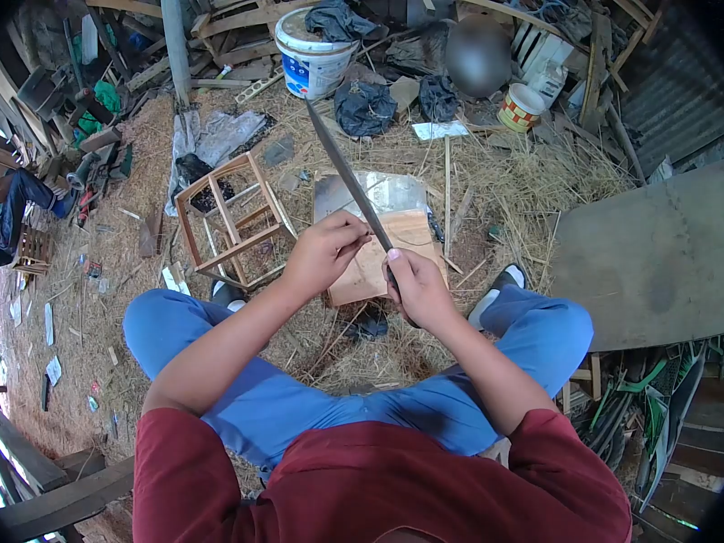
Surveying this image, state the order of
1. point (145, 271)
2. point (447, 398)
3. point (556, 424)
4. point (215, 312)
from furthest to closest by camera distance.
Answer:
point (145, 271) → point (215, 312) → point (447, 398) → point (556, 424)

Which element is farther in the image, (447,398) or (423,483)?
(447,398)

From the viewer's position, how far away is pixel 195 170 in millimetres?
823

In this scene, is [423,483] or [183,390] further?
[183,390]

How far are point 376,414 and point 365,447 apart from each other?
0.526ft

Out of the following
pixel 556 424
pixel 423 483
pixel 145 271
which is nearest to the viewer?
pixel 423 483

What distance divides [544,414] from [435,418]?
7.38 inches

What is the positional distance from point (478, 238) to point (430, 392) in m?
0.67

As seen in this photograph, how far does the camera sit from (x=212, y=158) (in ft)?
2.89

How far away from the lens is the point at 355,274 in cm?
64.6

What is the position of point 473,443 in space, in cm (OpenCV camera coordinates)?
(19.6, 29.5, 38.5)

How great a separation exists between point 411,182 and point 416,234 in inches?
6.53

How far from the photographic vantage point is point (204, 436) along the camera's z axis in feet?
0.78

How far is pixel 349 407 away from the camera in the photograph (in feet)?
1.53

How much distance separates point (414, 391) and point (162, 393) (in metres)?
0.43

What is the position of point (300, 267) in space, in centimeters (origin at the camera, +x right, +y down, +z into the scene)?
(-8.0, -0.6, 35.3)

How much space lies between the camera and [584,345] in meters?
0.36

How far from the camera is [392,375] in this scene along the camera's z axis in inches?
32.76

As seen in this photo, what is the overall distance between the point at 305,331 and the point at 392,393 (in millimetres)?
405

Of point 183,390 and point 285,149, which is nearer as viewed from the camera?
point 183,390

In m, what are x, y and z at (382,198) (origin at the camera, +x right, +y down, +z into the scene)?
(0.056, -0.195, 0.724)

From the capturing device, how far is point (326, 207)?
68.7 centimetres

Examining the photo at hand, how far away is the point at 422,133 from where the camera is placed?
3.151 ft
